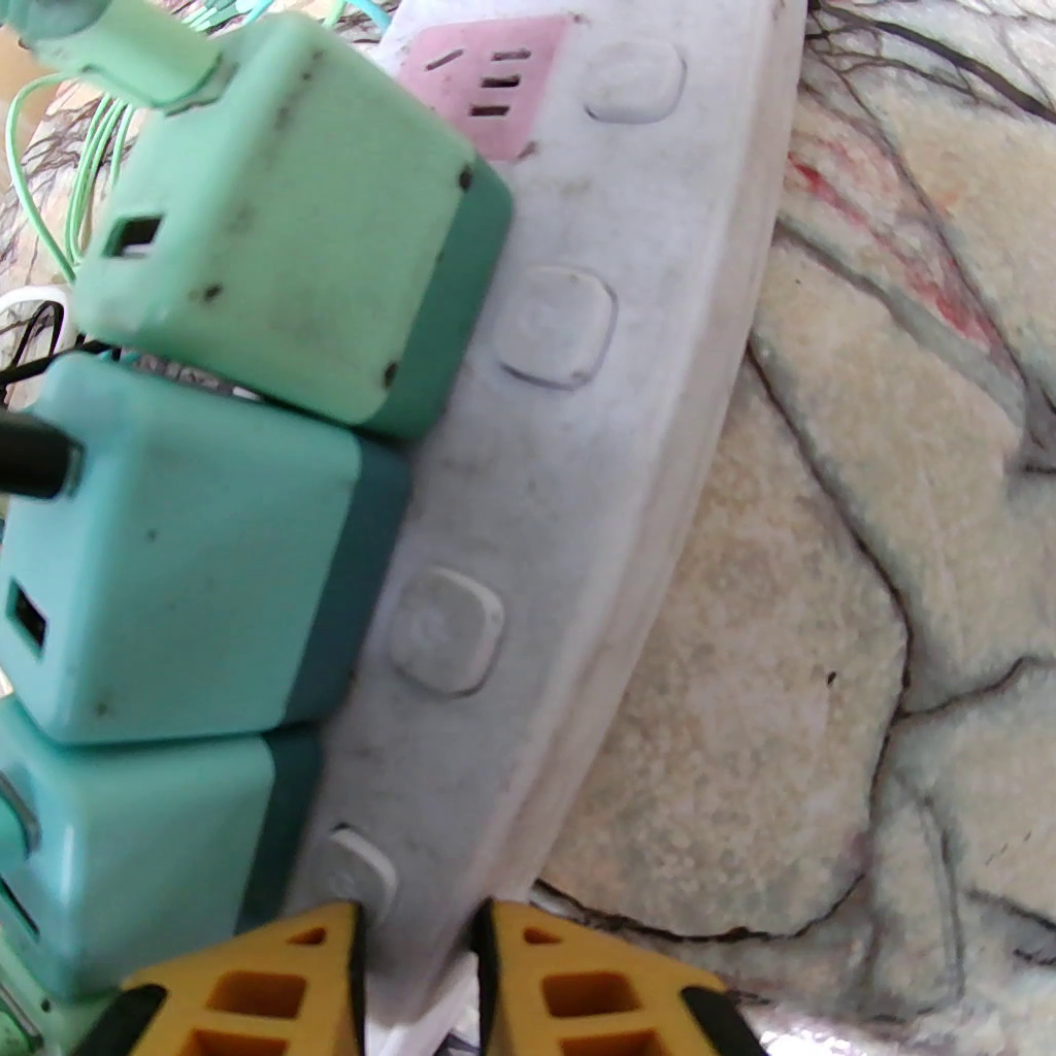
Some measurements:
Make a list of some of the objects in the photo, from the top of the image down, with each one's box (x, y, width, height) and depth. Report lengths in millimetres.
white power strip: [290, 0, 515, 1056]; 80 mm
green charger adapter: [75, 13, 437, 426]; 67 mm

